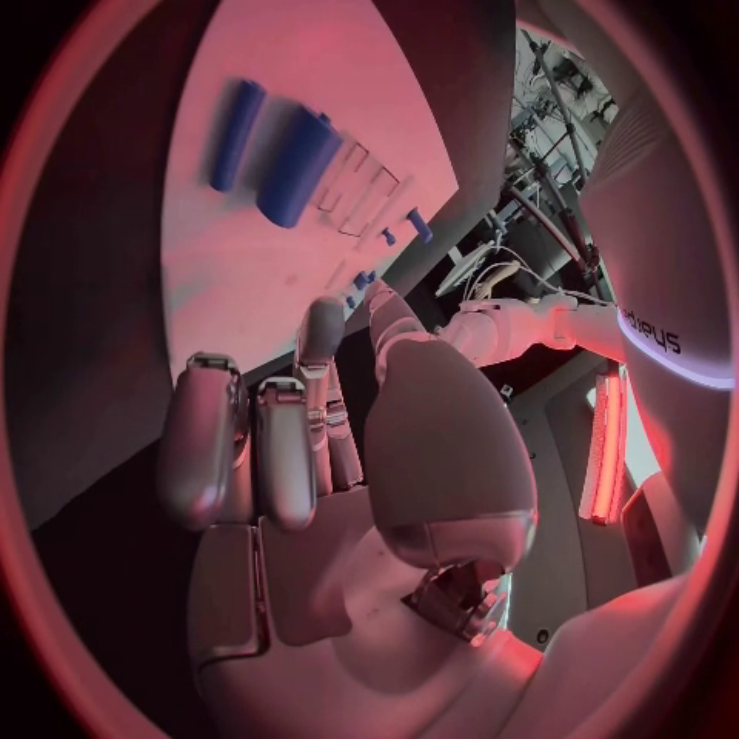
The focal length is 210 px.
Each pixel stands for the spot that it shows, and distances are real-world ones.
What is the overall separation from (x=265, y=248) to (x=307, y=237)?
0.148 ft

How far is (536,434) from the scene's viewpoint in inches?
73.92

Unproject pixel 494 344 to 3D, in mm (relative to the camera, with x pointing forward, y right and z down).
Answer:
(347, 248, -38)

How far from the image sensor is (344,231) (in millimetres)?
185

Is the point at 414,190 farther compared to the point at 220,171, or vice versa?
the point at 414,190

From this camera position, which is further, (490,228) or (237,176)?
(490,228)

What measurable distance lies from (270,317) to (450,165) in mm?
303

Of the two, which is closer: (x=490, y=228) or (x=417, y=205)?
(x=417, y=205)

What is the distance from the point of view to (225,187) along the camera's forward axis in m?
0.080

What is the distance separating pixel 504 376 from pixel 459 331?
308.9cm

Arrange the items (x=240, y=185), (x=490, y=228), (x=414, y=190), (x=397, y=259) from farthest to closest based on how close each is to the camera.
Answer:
(x=490, y=228) > (x=397, y=259) > (x=414, y=190) > (x=240, y=185)

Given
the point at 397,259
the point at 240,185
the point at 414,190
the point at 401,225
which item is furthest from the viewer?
the point at 397,259

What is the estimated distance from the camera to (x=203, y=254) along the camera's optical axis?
0.376 ft

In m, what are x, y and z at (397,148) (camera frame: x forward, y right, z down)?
(0.151, 0.032, -0.166)

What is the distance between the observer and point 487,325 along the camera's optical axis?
342 millimetres

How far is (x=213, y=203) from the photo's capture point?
9.3cm

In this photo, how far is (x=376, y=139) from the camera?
131mm

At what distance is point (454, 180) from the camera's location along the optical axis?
0.267 m

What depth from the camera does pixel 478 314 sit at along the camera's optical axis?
0.352m

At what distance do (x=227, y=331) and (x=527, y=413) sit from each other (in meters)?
3.167

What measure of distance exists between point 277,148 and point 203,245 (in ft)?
0.238

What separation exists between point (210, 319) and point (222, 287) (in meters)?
0.034

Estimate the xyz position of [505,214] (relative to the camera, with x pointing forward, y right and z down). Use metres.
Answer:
(1.014, 0.915, -0.799)
